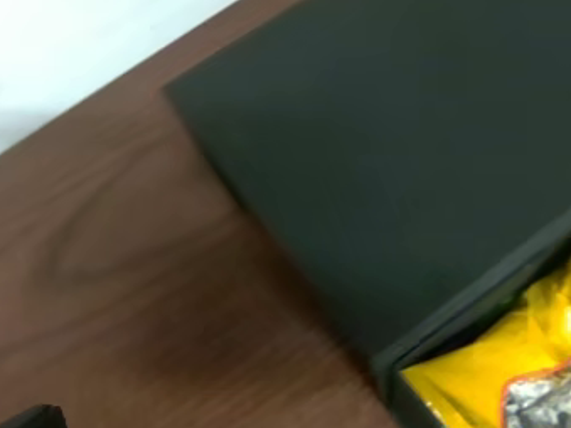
What's the camera depth reading for the surface at 113,54?
Answer: 40.5 cm
Please tell me the depth of the surface at 78,204 as seen from the camera.
Answer: 34.8 cm
Can you tell me which is farther away, the surface at 133,273 or the surface at 342,29?
Answer: The surface at 133,273
Estimate depth: the surface at 403,379.
Answer: 19.5 cm
Give me the depth of the surface at 356,130.
Answer: 24.3 cm
Tell me the distance between the camera and the surface at 138,304.
Answer: 31.0 cm
